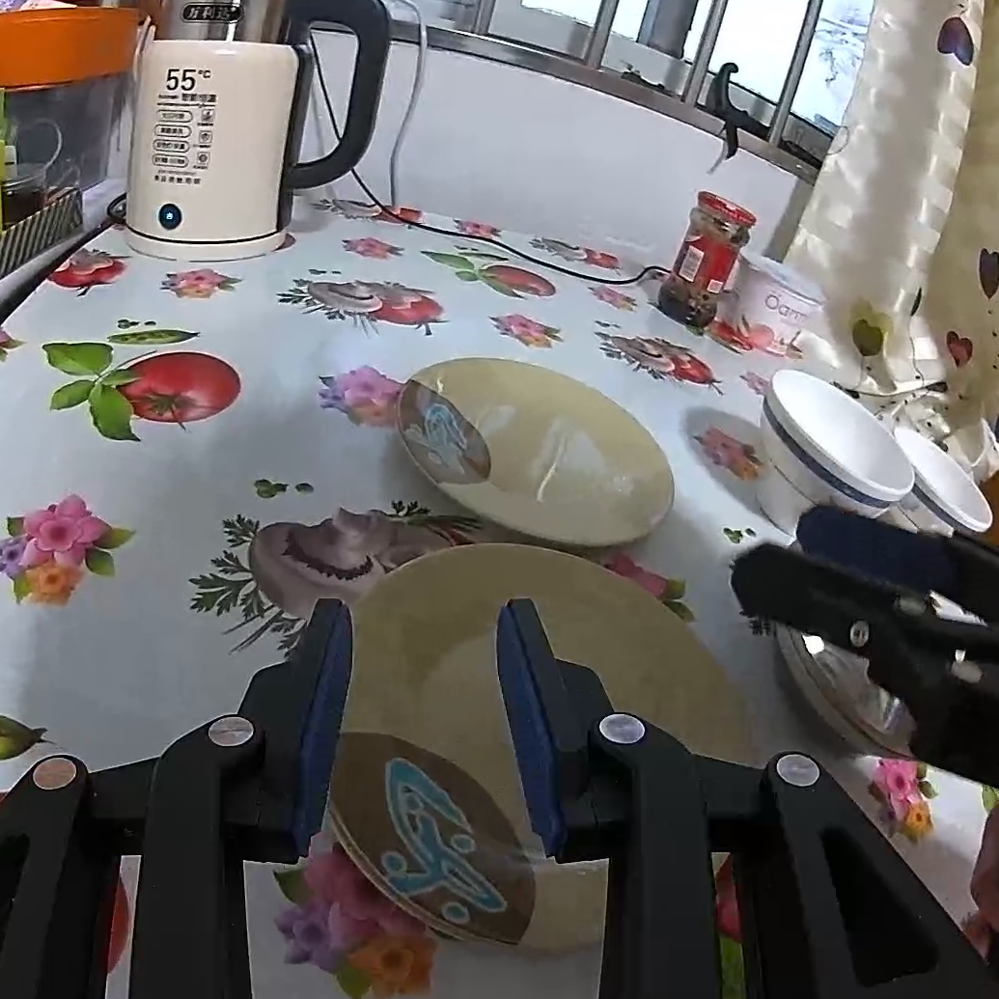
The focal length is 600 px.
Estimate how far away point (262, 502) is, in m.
0.248
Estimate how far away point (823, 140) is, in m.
0.643
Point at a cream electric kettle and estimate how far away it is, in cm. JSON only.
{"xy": [221, 100], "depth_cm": 35.3}
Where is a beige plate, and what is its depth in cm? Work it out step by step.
Position in the image: (521, 444)
Edges: (403, 392), (668, 510)
Span in pixels = sqrt((668 - 403)**2 + (510 - 392)**2) = 290 px
True span ~ 14.7 cm
Depth = focal length * true span / span in pixels = 600 * 14.7 / 290 = 30.4 cm
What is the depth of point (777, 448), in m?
0.287
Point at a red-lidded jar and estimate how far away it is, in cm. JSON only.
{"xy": [704, 270], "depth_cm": 52.0}
